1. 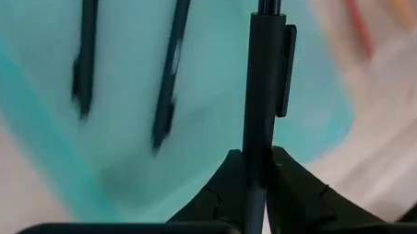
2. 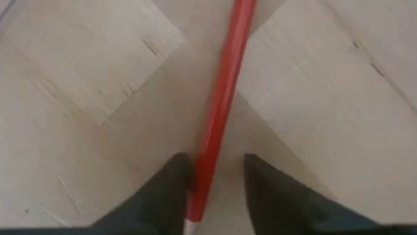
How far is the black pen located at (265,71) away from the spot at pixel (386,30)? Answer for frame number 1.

0.266 m.

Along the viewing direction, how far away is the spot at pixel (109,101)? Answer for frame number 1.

0.220 m.

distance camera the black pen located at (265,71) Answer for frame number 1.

0.087 m.

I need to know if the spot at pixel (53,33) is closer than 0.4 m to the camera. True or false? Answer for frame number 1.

True.

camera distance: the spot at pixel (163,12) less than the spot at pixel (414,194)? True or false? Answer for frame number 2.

True.

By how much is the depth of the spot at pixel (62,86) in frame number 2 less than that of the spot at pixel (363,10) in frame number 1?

0.187 m.

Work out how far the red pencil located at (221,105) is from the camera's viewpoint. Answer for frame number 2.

0.092 m.

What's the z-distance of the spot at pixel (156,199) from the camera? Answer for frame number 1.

0.237 m.

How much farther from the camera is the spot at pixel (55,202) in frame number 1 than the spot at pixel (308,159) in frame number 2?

0.116 m.

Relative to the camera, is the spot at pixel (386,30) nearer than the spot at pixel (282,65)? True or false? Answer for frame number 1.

False.

